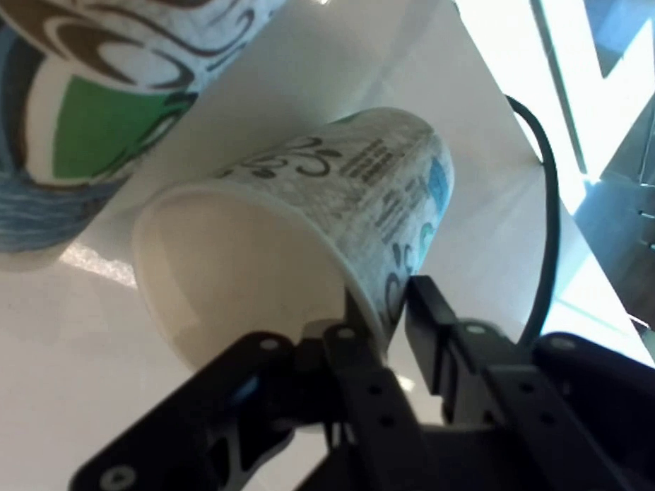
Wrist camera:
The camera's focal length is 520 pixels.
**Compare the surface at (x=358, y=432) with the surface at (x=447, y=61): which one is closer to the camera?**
surface at (x=358, y=432)

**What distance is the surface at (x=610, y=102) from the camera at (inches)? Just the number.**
91.5

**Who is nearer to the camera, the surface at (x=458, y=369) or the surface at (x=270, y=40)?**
surface at (x=458, y=369)

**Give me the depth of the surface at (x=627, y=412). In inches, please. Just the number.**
4.3

